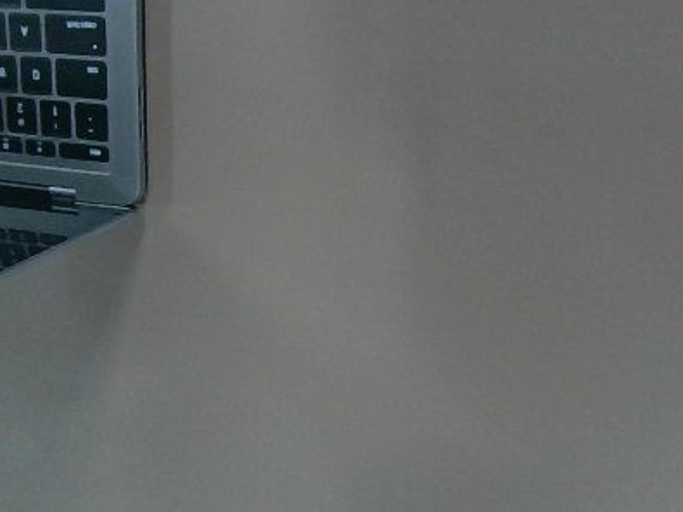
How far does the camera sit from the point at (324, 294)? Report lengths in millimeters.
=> Approx. 356 mm
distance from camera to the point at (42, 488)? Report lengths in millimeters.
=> Approx. 442 mm
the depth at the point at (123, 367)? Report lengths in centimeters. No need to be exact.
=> Approx. 40 cm
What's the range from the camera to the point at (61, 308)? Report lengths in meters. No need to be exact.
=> Approx. 0.41 m
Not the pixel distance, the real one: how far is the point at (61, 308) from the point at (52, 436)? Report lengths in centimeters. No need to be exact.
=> Approx. 7 cm
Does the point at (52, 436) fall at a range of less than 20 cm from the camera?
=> No
